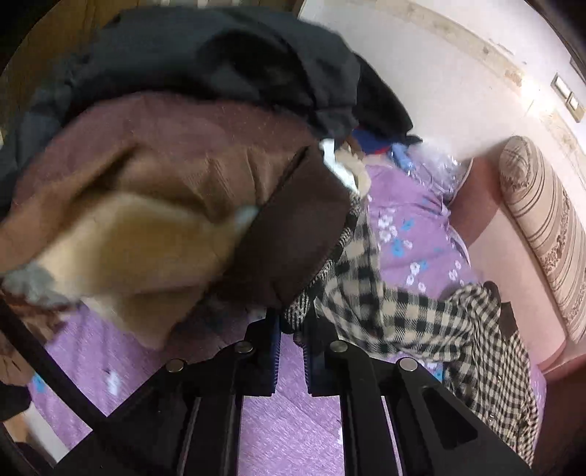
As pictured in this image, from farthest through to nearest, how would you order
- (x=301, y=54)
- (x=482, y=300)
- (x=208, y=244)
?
(x=482, y=300)
(x=301, y=54)
(x=208, y=244)

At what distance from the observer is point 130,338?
148 mm

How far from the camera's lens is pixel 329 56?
13.0 cm

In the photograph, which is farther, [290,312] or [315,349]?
[290,312]

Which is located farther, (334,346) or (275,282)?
(275,282)

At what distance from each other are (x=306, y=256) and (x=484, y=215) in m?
0.552

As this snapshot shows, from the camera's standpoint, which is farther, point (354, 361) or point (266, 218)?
point (266, 218)

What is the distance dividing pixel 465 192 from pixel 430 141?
0.245 m

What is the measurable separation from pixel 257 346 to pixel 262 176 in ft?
0.250

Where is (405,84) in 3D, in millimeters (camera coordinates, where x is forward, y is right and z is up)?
(548, 385, 542)

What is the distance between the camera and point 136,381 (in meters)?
0.128

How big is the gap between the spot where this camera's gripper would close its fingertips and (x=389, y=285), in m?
0.215

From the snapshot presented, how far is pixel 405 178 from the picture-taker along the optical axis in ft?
1.482

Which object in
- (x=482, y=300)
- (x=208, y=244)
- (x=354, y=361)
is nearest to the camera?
(x=354, y=361)

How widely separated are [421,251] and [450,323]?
6.13 inches

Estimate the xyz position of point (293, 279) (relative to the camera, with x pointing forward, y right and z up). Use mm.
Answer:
(103, 1, -16)

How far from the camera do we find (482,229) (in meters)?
0.400

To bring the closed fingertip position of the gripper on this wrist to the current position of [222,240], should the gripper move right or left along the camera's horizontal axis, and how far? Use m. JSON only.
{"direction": "left", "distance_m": 0.029}

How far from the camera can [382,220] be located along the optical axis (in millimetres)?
350

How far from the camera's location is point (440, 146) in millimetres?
581

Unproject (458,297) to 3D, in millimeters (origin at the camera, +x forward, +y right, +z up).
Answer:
(309, 294, -94)

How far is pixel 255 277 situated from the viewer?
0.327 ft

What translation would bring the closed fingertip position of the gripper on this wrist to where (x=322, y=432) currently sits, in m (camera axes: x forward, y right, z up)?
(0.026, 0.029, -0.143)

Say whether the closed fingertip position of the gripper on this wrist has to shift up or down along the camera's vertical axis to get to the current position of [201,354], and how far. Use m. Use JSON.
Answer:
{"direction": "down", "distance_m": 0.062}

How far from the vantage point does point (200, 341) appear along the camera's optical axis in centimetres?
17.5

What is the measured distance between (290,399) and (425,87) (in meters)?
0.865

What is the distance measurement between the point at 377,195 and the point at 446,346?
0.892 feet
